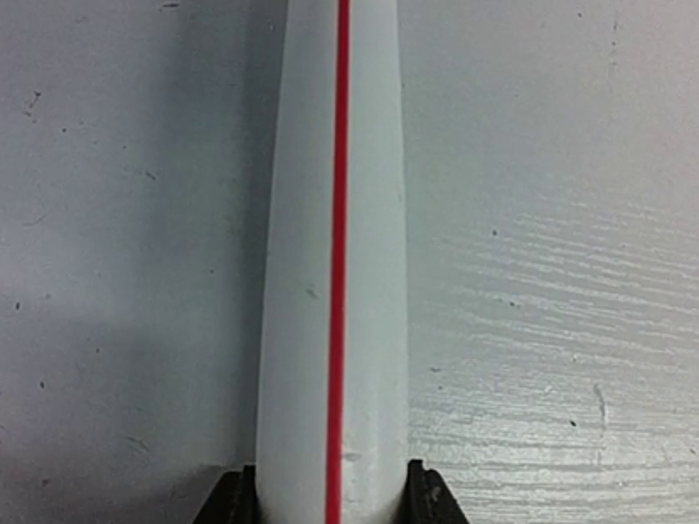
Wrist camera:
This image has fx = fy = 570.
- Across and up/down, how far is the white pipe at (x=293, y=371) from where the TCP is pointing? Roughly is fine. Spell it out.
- left by one centimetre; up by two centimetres
